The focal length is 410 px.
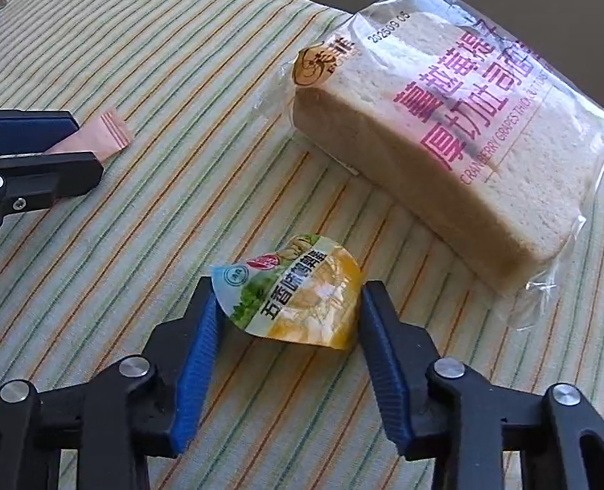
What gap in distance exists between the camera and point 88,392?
0.067 metres

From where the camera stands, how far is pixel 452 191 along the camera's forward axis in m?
0.115

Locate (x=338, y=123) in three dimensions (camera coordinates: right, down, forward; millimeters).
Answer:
(12, -40, 130)

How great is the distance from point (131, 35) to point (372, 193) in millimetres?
150

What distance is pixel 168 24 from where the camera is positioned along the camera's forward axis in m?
0.185

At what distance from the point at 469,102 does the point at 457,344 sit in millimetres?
78

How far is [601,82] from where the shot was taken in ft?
1.368

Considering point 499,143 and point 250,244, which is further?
point 250,244

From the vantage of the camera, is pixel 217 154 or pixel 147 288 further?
pixel 217 154

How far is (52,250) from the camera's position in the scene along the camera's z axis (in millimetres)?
131

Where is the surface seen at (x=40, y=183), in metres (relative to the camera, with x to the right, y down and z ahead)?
(-0.089, -0.018, 0.117)

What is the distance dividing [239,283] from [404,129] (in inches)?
2.59

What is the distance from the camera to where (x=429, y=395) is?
0.251 ft

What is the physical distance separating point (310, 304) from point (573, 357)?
0.102 metres

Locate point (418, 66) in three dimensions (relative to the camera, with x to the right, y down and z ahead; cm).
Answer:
(4.0, -5.9, 12.3)

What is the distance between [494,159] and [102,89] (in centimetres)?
16.8

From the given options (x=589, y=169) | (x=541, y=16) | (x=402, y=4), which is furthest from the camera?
(x=541, y=16)

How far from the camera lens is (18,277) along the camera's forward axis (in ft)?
0.410

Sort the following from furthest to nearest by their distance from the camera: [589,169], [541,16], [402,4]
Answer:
[541,16] > [402,4] > [589,169]

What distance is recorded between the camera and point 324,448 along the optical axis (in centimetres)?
11.0

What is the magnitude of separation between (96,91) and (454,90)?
155 millimetres

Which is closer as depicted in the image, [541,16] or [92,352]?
[92,352]

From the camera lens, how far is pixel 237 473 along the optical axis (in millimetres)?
105
